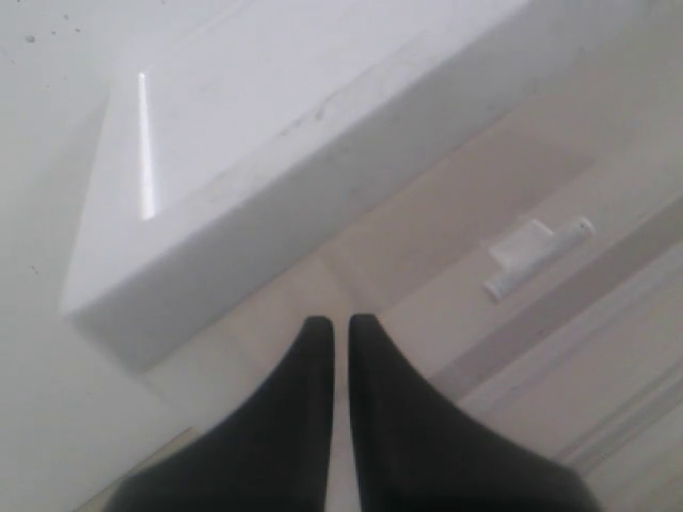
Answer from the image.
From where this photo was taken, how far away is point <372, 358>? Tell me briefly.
91 mm, roughly.
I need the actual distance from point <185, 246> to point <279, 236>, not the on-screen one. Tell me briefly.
Approximately 19 mm.
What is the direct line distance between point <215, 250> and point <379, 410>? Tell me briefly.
Estimated: 48 mm.
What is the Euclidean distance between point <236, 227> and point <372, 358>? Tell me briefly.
37 mm
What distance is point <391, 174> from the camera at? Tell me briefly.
111 mm.
